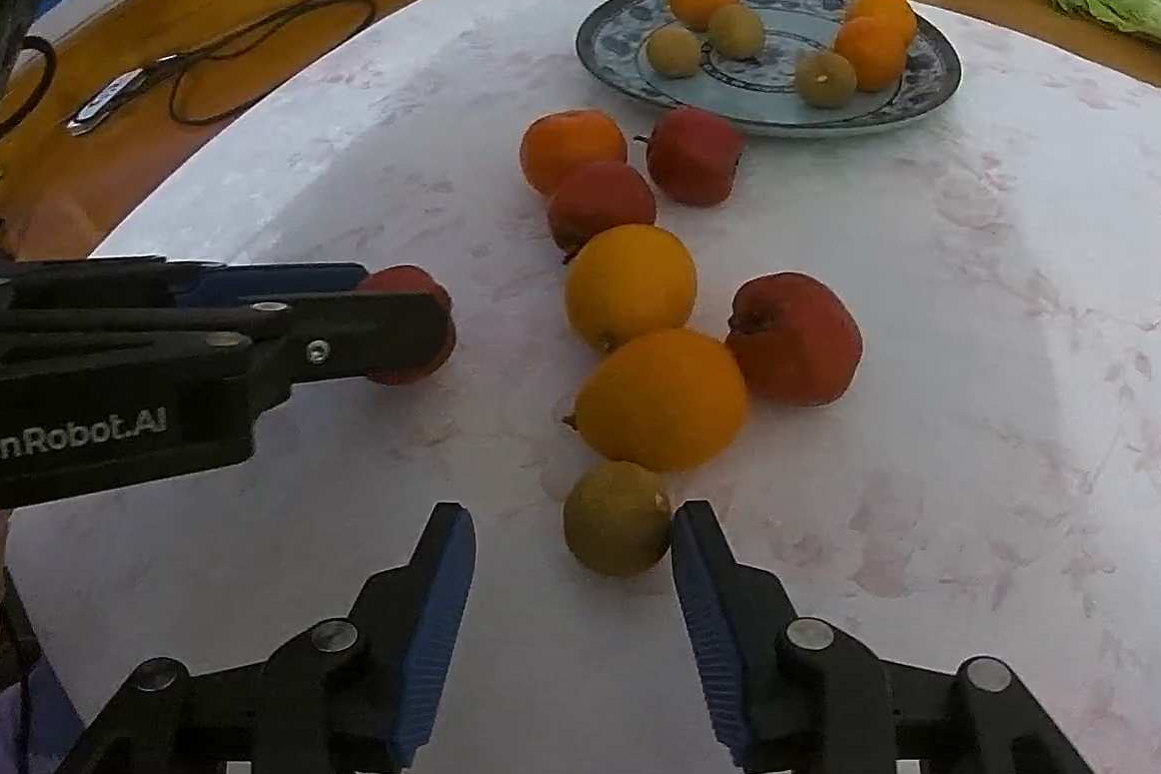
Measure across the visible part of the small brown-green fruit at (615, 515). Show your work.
True size ~ 2.4 cm
Edges: (611, 577), (620, 462)
Size in pixels = sqrt((620 - 611)**2 + (577 - 462)**2) = 115 px
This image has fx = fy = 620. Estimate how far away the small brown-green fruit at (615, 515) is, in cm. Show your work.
Distance from the camera = focal length * true size / size in pixels = 620 * 2.4 / 115 = 12.9 cm
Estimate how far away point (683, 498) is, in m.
0.143
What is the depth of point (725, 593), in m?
0.087
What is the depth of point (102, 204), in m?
0.320
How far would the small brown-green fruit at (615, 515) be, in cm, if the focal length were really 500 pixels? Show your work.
Distance from the camera = focal length * true size / size in pixels = 500 * 2.4 / 115 = 10.4 cm
